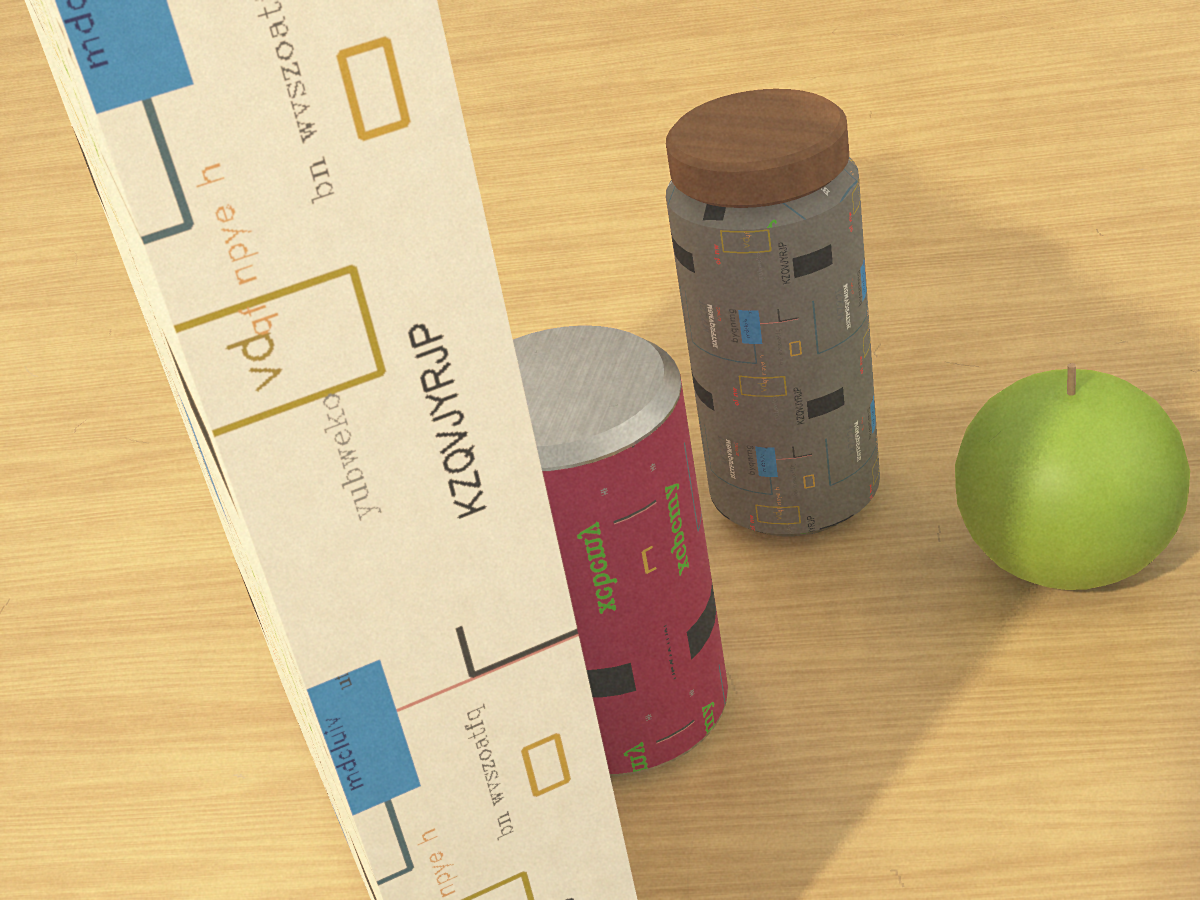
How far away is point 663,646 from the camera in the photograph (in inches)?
17.56

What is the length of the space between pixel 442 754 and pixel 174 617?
0.284 metres

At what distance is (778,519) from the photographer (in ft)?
1.775

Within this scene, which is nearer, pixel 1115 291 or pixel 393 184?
pixel 393 184

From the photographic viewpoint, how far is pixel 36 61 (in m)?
1.094

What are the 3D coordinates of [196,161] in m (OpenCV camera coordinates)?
(-0.060, -0.043, 0.235)

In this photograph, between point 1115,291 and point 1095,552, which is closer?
point 1095,552

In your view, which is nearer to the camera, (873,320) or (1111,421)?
(1111,421)

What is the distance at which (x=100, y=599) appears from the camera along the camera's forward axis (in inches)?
23.04

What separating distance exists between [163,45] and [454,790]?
6.30 inches

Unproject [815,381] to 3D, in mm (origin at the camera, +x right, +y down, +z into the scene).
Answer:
(69, -22, 509)

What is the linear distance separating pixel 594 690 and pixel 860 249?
0.539ft

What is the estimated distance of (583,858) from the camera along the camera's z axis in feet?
1.129

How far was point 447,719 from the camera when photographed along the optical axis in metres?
0.309

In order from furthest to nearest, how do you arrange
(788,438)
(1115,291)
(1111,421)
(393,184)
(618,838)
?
(1115,291) > (788,438) > (1111,421) > (618,838) > (393,184)

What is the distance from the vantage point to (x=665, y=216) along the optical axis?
0.761 meters

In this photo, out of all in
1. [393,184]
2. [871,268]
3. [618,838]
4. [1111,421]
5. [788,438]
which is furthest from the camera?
[871,268]

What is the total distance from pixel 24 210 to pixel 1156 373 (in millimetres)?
615

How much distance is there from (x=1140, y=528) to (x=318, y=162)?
31.3 cm

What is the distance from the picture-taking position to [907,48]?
2.878ft

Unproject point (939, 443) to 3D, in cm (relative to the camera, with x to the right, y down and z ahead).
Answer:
(12.4, -0.2, 58.2)

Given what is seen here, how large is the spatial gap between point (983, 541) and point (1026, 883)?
0.375 feet

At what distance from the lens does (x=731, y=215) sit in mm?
479
